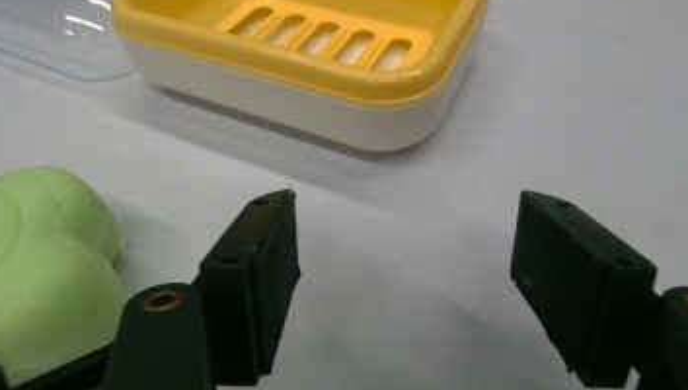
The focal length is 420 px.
Q1. How far is pixel <669, 182> away from the soap at <24, 266>, in centimeters? Number only.
A1. 19.1

Q2. Is pixel <669, 182> nearer the camera than the soap at <24, 266>, or is it the reverse?
A2. soap at <24, 266>

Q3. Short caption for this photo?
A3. Open gripper facing a yellow and white dish

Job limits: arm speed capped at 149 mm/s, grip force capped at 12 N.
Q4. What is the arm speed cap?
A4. The arm speed is capped at 149 mm/s.

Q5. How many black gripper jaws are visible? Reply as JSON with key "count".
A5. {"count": 2}

Q6. Find the distance between pixel <546, 355> and the camera. Give it in centimeters. Number only.
A6. 10.8

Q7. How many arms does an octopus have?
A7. An octopus has eight arms.

Q8. Tell me how far into the scene pixel <61, 336> sits, measured from the camera. Give it in centimeters. Number only.
A8. 9.5

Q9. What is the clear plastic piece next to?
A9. The clear plastic piece is next to the yellow and white dish.

